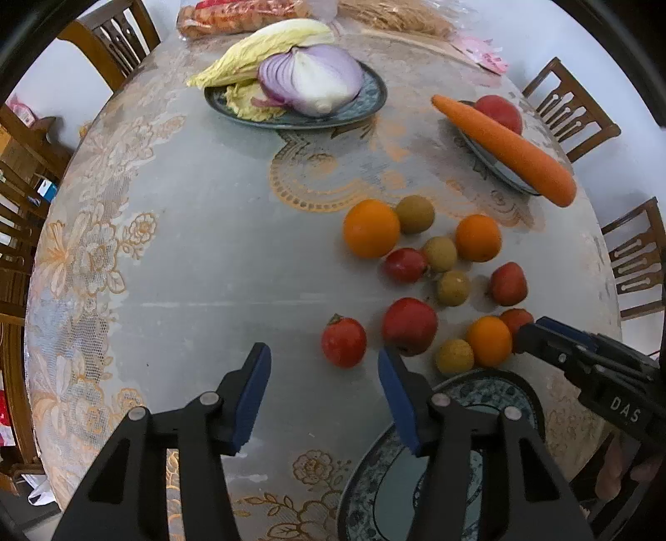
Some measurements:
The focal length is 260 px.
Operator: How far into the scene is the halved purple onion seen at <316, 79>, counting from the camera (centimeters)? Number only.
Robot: 14.9
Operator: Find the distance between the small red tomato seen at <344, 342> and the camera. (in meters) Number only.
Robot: 0.126
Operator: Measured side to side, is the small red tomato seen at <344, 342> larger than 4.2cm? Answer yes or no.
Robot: no
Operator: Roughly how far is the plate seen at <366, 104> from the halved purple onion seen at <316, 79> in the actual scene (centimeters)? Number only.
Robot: 6.4
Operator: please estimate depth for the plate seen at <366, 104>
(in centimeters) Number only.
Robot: 19.2
